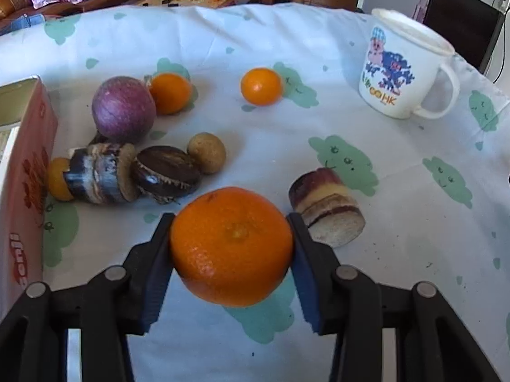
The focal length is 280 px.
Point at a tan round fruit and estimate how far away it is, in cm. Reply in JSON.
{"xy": [207, 153], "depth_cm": 18.1}
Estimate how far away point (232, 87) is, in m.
0.274
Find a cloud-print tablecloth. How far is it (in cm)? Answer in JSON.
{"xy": [443, 247], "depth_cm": 15.3}
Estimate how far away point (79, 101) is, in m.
0.234
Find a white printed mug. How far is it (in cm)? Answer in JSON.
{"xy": [398, 71], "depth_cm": 23.0}
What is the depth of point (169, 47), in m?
0.266
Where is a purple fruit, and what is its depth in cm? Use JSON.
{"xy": [123, 108], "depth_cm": 17.7}
